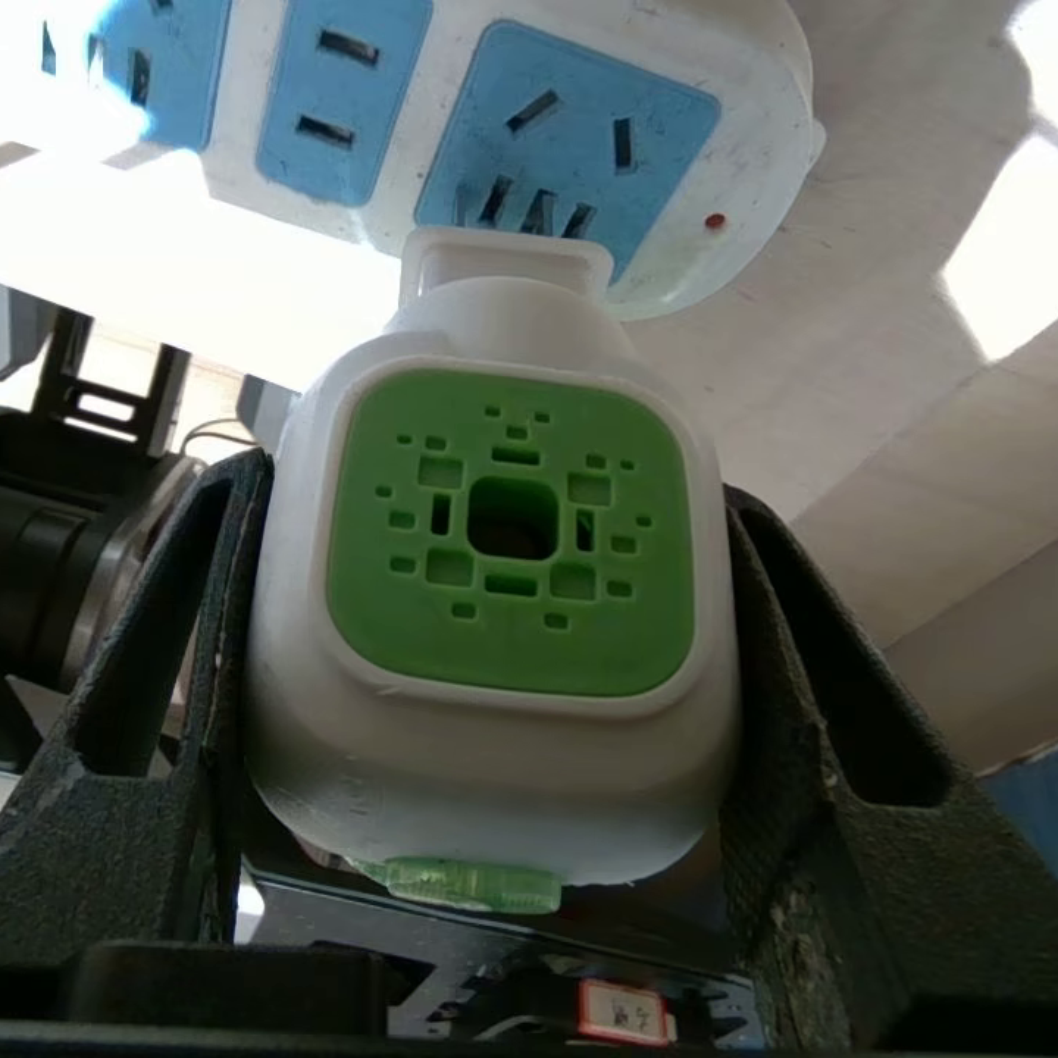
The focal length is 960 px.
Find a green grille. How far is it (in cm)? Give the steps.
Position in the image: (512, 531)
Edges: (334, 513), (691, 554)
Size in the image = sqrt((691 - 334)^2 + (554 - 513)^2) = 359 px
Real size: about 3.9 cm
Depth = focal length * real size / size in the image = 960 * 3.9 / 359 = 10.4 cm
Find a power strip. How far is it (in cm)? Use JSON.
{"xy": [578, 119], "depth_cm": 13.1}
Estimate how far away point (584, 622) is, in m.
0.10
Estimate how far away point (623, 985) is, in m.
0.40
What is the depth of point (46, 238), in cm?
23.7
